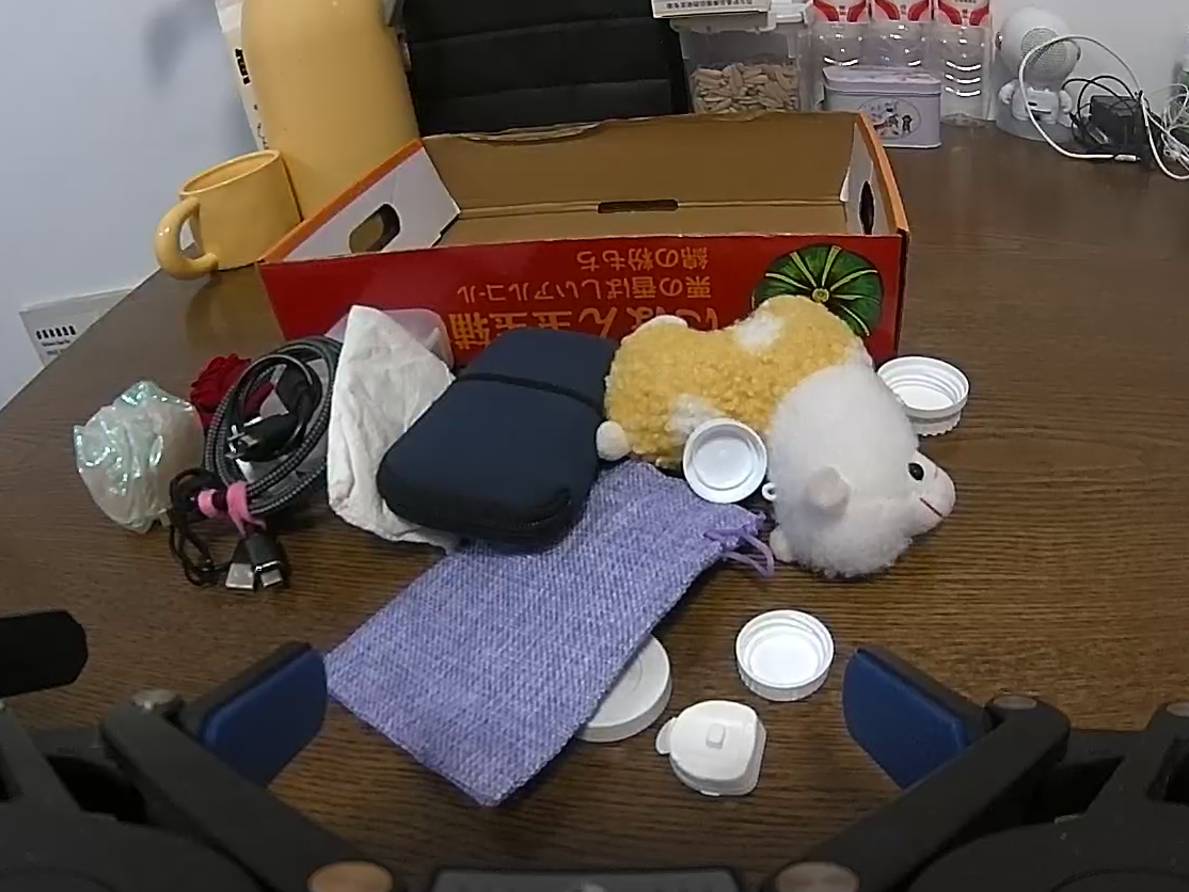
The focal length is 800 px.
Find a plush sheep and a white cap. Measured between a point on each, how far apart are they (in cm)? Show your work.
Plush sheep: pixel (855, 486), depth: about 23.9 cm
White cap: pixel (785, 654), depth: about 23.2 cm
Difference across the image: about 5.6 cm
Depth difference = 23.9 - 23.2 = 0.7 cm
Total distance = sqrt(difference across the image^2 + depth difference^2) = sqrt(5.6^2 + 0.7^2) = 5.6 cm
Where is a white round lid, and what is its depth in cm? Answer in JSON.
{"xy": [636, 698], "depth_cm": 22.6}
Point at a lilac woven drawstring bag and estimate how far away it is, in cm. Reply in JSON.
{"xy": [481, 669], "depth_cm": 24.4}
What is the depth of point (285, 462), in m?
0.30
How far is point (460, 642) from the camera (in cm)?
25.6
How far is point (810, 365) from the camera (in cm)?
27.6
